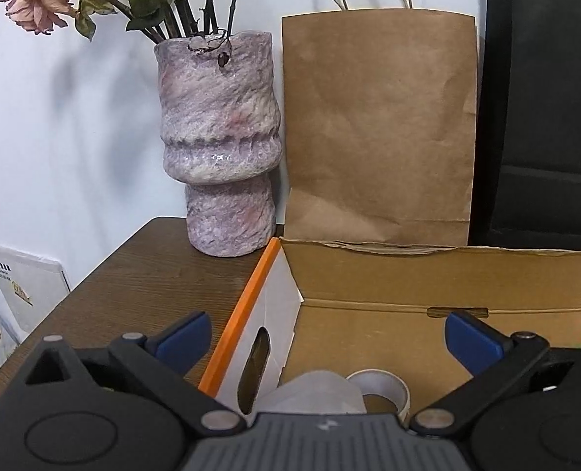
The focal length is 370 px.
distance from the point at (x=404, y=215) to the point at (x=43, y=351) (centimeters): 34.8
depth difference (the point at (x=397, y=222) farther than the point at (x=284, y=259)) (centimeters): 6.6
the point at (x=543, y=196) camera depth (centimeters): 28.6
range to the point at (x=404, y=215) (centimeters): 36.8
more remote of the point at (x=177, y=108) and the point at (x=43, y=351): point at (x=177, y=108)
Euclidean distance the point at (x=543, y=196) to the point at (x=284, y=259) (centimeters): 25.0
